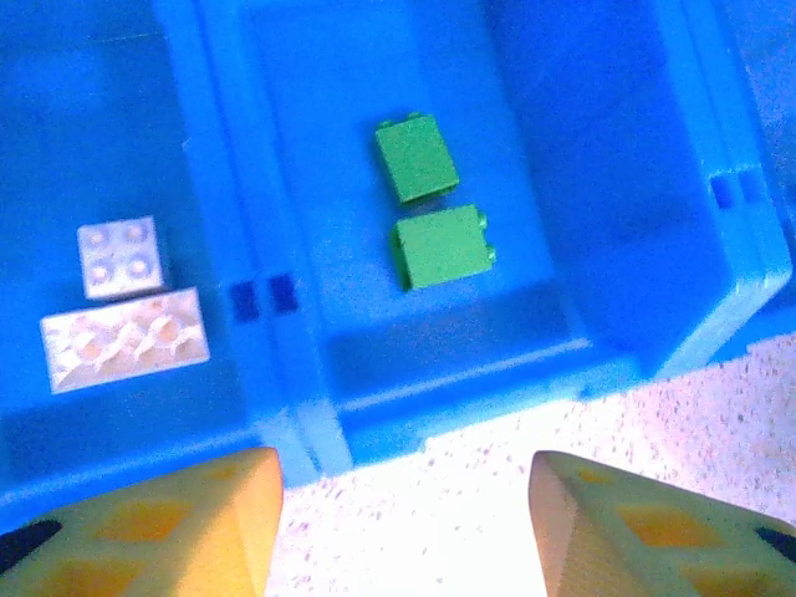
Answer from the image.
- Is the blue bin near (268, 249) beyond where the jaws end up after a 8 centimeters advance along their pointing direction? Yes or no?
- No.
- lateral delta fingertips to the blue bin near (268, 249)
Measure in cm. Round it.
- About 4 centimeters to the left, I think.
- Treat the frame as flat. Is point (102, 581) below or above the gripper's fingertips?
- Point (102, 581) appears below the gripper's fingertips in the frame.
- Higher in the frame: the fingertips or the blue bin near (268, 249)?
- The blue bin near (268, 249) is higher in the frame.
